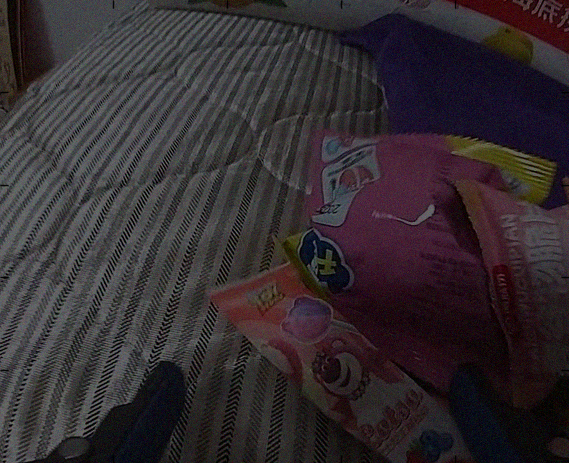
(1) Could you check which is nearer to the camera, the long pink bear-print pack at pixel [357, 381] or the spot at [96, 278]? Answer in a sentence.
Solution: The long pink bear-print pack at pixel [357, 381] is closer to the camera.
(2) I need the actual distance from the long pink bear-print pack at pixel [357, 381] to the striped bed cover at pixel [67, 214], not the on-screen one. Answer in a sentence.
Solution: The distance is about 14.8 centimetres.
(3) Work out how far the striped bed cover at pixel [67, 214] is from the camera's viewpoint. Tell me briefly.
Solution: About 16.9 centimetres.
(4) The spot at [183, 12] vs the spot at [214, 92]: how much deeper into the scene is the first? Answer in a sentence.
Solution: That's about 7.5 centimetres.
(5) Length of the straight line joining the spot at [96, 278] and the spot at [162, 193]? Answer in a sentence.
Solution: It comes to 5.3 centimetres.
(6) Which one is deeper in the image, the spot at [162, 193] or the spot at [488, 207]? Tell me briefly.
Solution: Probably the spot at [162, 193].
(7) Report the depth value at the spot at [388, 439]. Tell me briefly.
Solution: About 10.2 centimetres from the camera.
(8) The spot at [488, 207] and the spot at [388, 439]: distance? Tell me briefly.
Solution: approx 7.8 centimetres
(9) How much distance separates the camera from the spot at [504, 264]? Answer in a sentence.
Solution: The depth is 10.4 centimetres.
